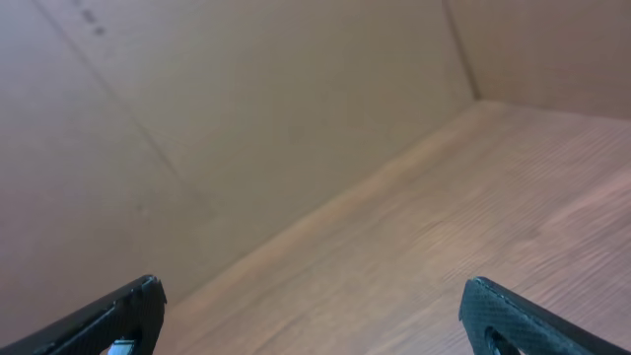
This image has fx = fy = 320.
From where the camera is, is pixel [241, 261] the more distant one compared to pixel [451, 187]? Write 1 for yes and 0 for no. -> 1
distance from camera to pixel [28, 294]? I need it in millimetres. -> 623 millimetres
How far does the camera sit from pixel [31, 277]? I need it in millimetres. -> 614 millimetres
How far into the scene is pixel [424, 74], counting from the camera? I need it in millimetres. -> 726 millimetres
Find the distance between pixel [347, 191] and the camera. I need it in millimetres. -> 743 millimetres
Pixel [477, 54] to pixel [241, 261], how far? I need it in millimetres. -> 702 millimetres
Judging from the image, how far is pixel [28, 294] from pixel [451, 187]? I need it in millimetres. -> 836 millimetres
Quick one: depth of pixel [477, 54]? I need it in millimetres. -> 698 millimetres
